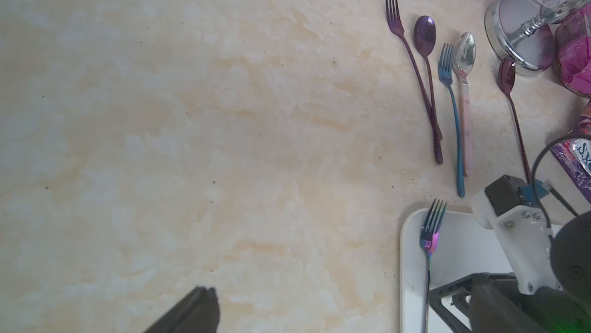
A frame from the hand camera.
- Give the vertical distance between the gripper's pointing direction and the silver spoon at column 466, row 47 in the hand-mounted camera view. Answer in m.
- 0.015m up.
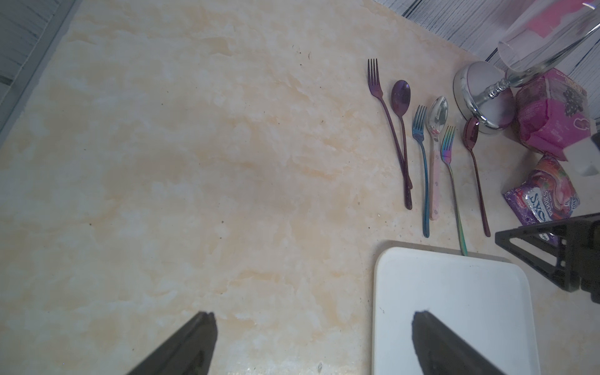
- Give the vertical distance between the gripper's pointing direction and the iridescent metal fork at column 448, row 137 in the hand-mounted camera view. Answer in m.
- 0.002m up.
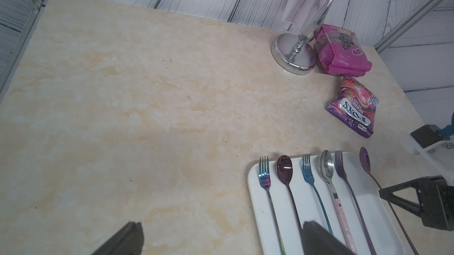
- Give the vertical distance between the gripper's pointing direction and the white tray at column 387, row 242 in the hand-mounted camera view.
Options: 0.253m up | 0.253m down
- 0.253m down
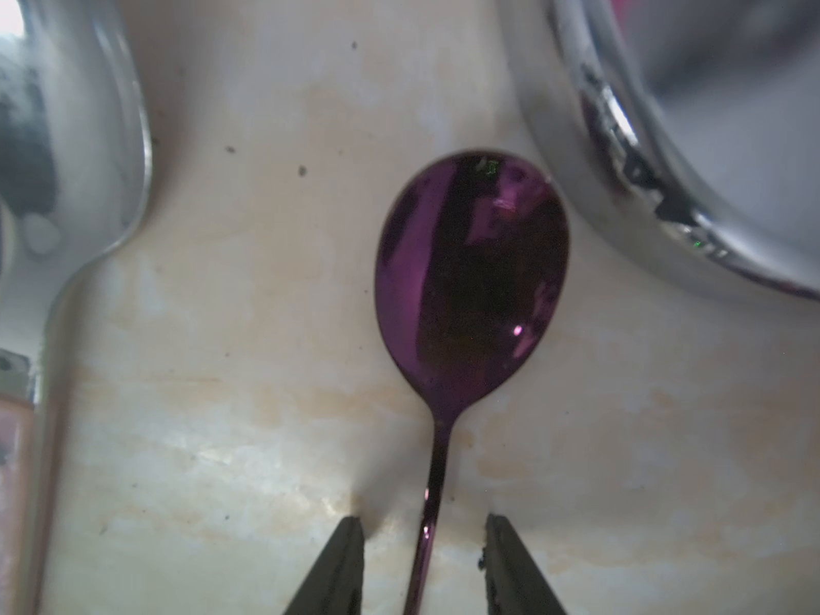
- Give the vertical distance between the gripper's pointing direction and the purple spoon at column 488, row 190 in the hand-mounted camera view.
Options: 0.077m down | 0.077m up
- 0.077m up
